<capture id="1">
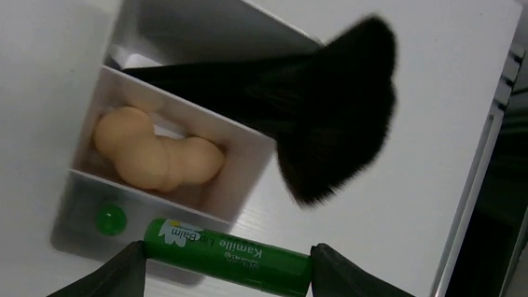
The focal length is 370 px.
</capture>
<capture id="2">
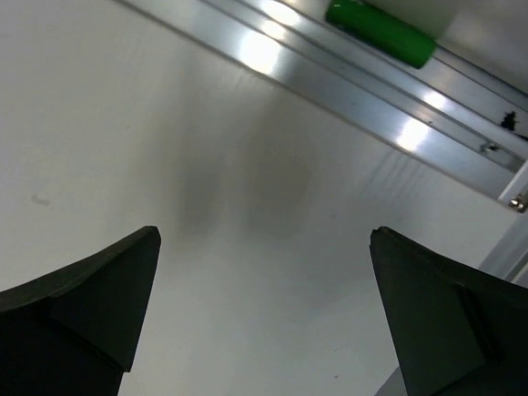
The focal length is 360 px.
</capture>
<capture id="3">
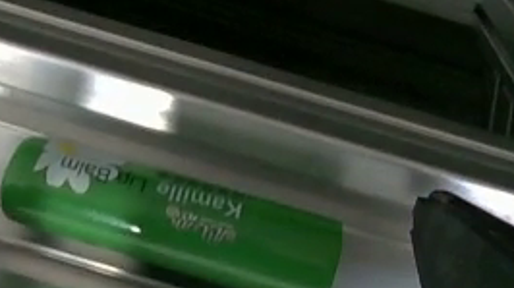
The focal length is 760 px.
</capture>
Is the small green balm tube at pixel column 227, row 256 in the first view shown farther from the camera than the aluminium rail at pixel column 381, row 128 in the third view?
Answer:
No.
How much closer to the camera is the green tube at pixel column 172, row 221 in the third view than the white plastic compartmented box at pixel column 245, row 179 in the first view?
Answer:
68 mm.
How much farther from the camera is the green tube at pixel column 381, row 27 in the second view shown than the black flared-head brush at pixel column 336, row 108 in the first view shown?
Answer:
51 mm.
